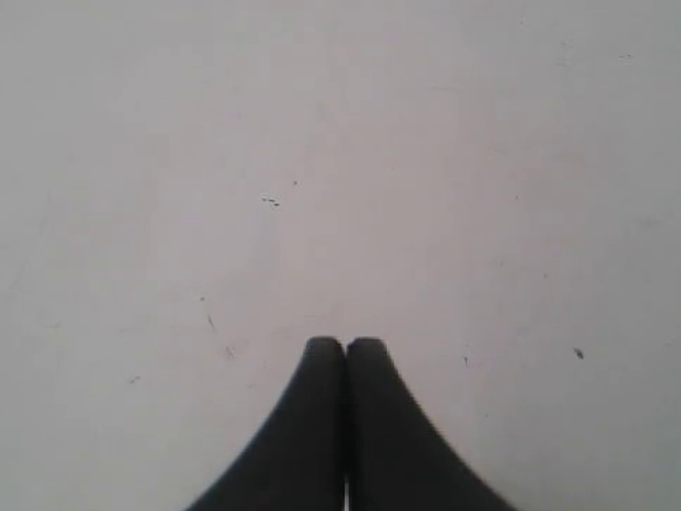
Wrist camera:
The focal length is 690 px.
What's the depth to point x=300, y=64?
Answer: Roughly 376 mm from the viewpoint.
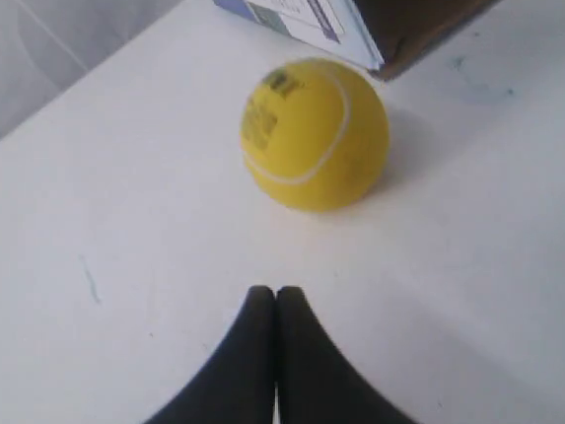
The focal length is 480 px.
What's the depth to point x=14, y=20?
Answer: Roughly 463 mm from the viewpoint.
